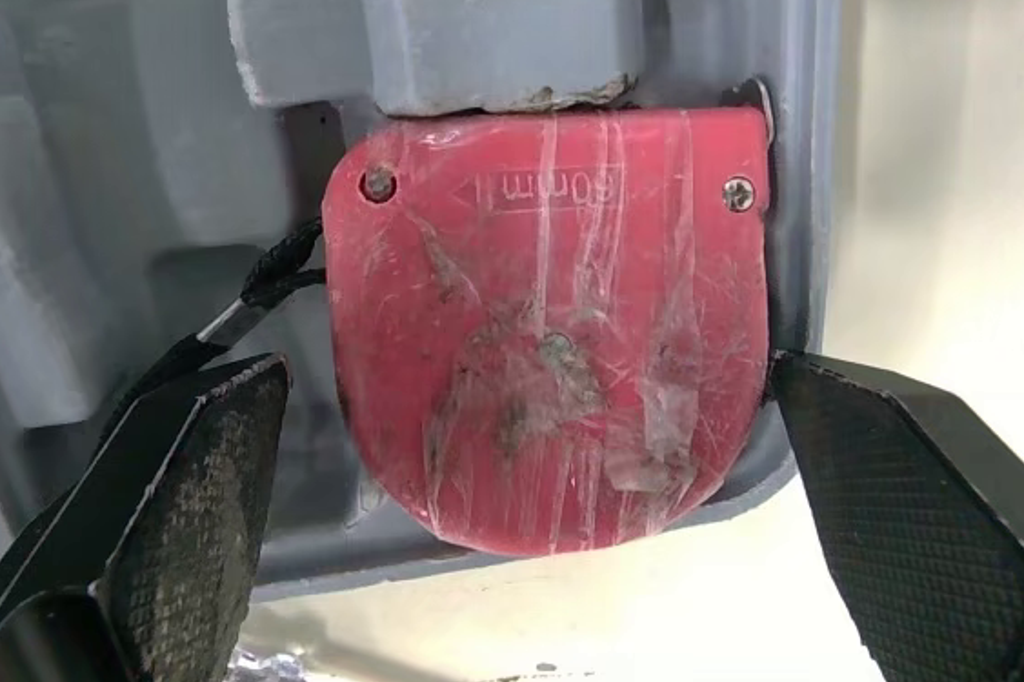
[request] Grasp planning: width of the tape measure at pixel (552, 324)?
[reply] 5.7 cm
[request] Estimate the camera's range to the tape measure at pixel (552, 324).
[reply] 8.7 cm
